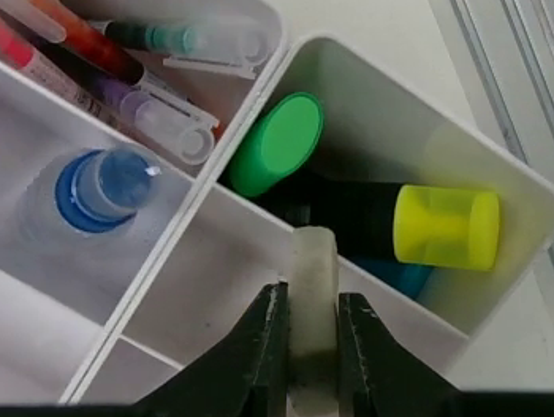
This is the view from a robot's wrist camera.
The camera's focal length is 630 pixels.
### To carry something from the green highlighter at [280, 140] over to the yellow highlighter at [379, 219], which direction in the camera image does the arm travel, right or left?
Right.

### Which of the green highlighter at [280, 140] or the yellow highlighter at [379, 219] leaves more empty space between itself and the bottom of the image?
The green highlighter.

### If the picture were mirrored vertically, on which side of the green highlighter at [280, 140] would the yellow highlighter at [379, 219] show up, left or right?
Right.

